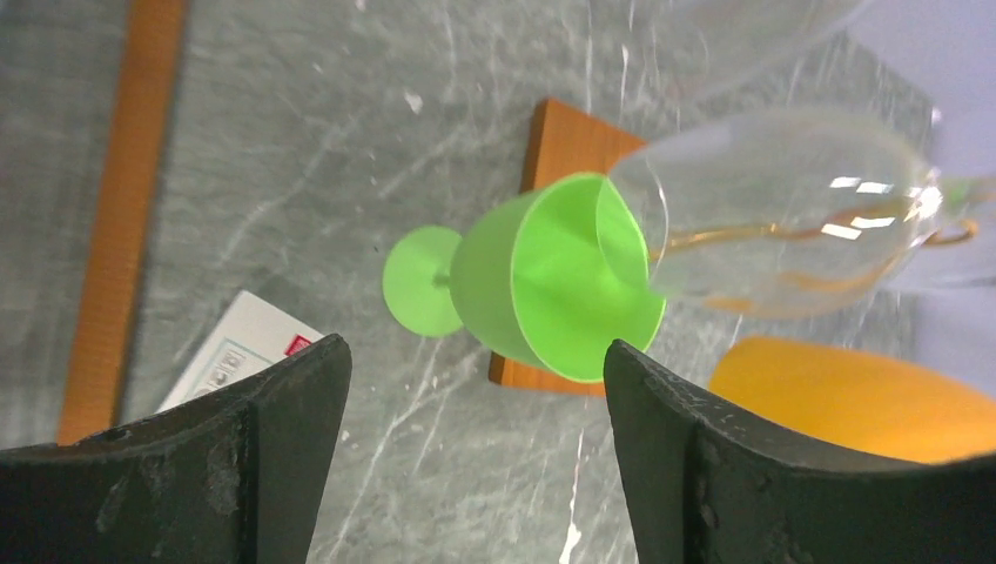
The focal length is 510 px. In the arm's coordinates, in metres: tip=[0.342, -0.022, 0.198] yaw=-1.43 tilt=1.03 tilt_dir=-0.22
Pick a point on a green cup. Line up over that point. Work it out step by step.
Green cup: pixel (489, 284)
Going straight down, the gripper lands at: (335, 323)
Gap right in the picture: about 0.027 m
Gap up in the picture: about 0.020 m
Picture right, in the arm's axes = (cos(yaw), sin(yaw)) = (cos(-1.43), sin(-1.43)) = (0.140, -0.990)
Picture up, in the arm's axes = (-sin(yaw), cos(yaw)) = (0.990, 0.140)
Move = gap right * picture right + gap up * picture up = 0.027 * (0.140, -0.990) + 0.020 * (0.990, 0.140) = (0.024, -0.024) m
New position = tip + move = (0.342, -0.022) + (0.024, -0.024) = (0.366, -0.046) m
Length of the move = sqrt(0.024^2 + (-0.024)^2) = 0.034 m
Lined up before moving (within 0.02 m)? 0.034 >= 0.02, so no
